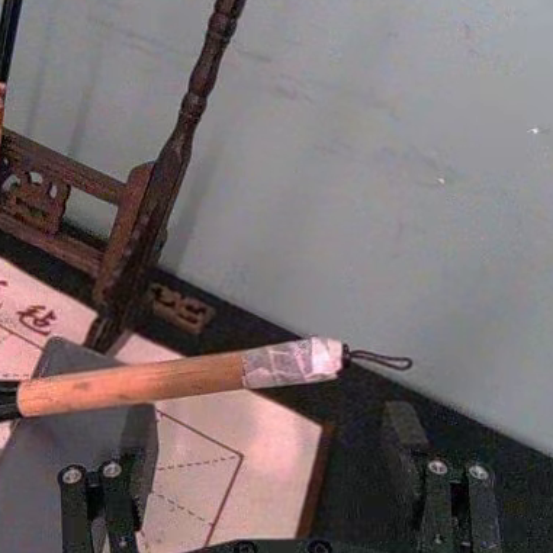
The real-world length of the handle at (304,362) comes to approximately 12 cm.
